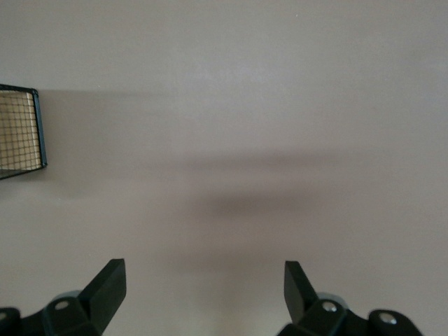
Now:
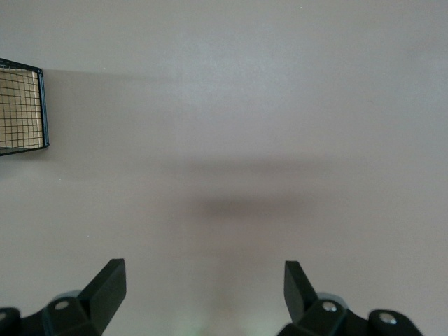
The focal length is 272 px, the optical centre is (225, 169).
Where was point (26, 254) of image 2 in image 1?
[29, 275]
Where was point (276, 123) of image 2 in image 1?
[275, 134]
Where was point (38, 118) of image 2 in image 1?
[34, 139]
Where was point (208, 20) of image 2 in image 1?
[202, 33]
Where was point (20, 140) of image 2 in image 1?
[17, 162]
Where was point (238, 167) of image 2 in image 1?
[239, 180]
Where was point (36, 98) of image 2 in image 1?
[32, 119]
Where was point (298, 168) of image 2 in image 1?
[301, 179]
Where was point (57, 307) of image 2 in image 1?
on the gripper
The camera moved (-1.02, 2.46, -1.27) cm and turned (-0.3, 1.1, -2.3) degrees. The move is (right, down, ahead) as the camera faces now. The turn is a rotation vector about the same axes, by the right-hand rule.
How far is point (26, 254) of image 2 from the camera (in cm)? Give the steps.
In image 1: (29, 275)
Lens distortion: small
Without the rotation = (29, 275) rotated by (0.3, -1.1, 2.3) degrees = (17, 267)
Shift in y = 267 - 254 = 13 px
Pixels from centre = 267 - 169 = 98 px
Depth = (focal length * move down - pixels from centre * move ahead) / shift = (272 * 2.46 - 98 * (-1.27)) / 13 = (669.12 - (-124.46)) / 13 = 793.58 / 13 = 61.0 cm
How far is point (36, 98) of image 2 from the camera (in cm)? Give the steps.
In image 1: (32, 119)
Lens distortion: small
Without the rotation = (32, 119) rotated by (0.3, -1.1, 2.3) degrees = (26, 109)
Shift in y = 109 - 98 = 11 px
Pixels from centre = 109 - 169 = -60 px
Depth = (focal length * move down - pixels from centre * move ahead) / shift = (272 * 2.46 - (-60) * (-1.27)) / 11 = (669.12 - 76.2) / 11 = 592.92 / 11 = 53.9 cm
